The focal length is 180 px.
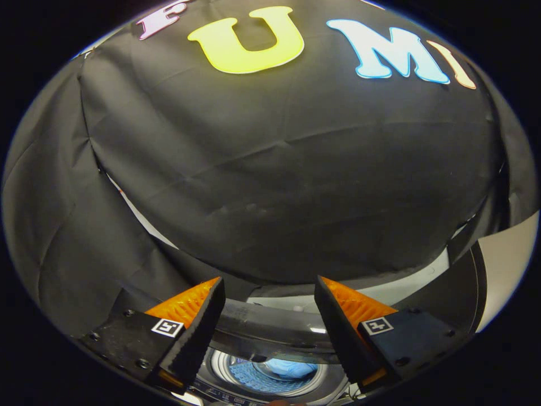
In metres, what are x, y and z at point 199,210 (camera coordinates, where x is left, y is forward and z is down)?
(0.254, 0.624, 0.029)

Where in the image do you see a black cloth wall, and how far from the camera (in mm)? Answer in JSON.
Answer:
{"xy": [279, 168], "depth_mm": 554}

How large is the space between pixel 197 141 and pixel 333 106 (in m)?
0.403

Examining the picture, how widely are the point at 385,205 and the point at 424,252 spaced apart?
499 mm

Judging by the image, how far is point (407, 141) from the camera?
1.382 ft

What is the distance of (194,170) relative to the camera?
1.773ft

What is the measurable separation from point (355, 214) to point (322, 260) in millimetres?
305

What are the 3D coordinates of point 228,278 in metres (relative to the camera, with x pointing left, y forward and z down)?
(0.210, 0.829, 0.429)

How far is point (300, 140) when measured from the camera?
1.627 ft

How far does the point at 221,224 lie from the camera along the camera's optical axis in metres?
0.667

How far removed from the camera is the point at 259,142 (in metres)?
0.505

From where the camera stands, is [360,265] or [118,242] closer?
[118,242]

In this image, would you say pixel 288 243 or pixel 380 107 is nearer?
pixel 380 107

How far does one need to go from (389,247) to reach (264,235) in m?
0.577

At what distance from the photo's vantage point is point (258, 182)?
1.920 feet

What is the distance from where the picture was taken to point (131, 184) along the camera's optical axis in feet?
1.674

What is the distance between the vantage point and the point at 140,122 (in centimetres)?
41.2

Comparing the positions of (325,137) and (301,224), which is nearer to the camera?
(325,137)
